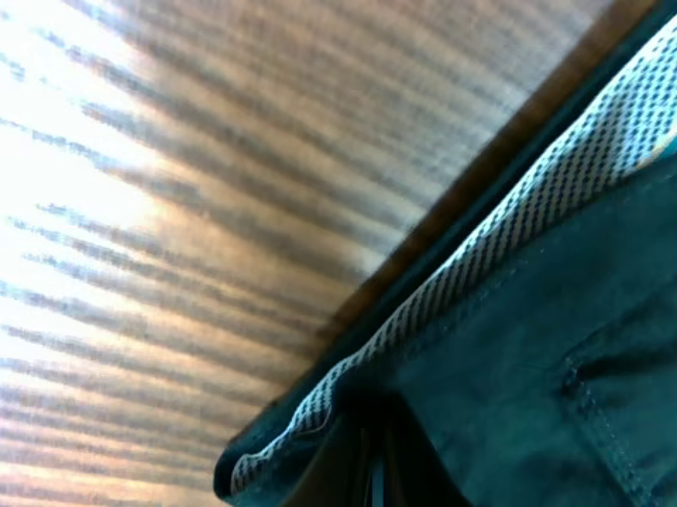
<question>Guess how far the pale inner waistband at (522,224) is from the lens.</question>
<answer>78 millimeters</answer>
<question>For this image, determine the depth of point (638,447).</question>
<answer>118 millimeters</answer>
<question>depth of point (532,45)</question>
<answer>63 millimeters</answer>
<question>What depth would a depth sensor at the camera report for point (602,403)?</question>
<answer>106 millimeters</answer>
<question>From the viewpoint of this shot, is point (241,268) under 53 millimeters away?</question>
<answer>nope</answer>
<question>Can you estimate how far point (602,403) is from the pale inner waistband at (522,224)?</question>
<answer>60 millimeters</answer>
